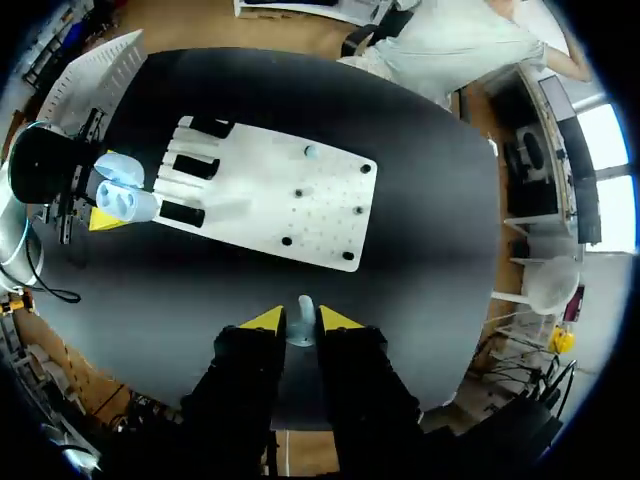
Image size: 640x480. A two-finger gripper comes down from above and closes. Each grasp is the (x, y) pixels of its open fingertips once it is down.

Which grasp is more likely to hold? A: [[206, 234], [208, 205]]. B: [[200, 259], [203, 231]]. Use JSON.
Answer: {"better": "A", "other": "finger_hits_object"}

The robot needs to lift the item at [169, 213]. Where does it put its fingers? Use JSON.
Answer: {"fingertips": [[183, 231], [191, 198]]}

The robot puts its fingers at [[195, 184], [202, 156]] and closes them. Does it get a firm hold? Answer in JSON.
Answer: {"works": true}

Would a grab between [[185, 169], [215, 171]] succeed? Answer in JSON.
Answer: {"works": false, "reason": "too_narrow"}

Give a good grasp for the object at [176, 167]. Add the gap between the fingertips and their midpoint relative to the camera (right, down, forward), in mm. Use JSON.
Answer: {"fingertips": [[195, 186], [205, 154]], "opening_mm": 43, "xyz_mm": [-138, -80, 236]}

